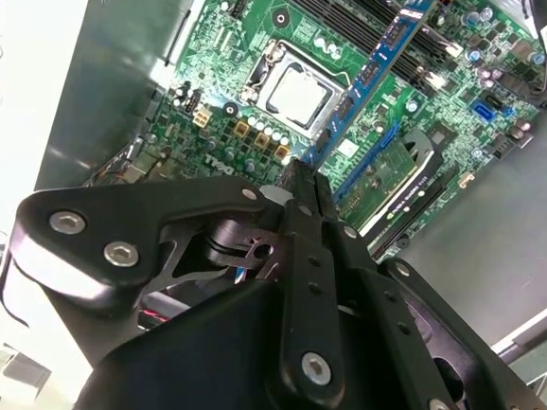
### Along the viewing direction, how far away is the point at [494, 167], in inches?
11.3 in

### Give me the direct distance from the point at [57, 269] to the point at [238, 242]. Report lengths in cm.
5.5 cm

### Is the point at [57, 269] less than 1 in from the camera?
no

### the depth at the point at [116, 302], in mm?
71 mm

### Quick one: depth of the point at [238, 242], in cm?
11.5 cm

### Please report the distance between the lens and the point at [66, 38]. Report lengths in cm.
13.9 cm

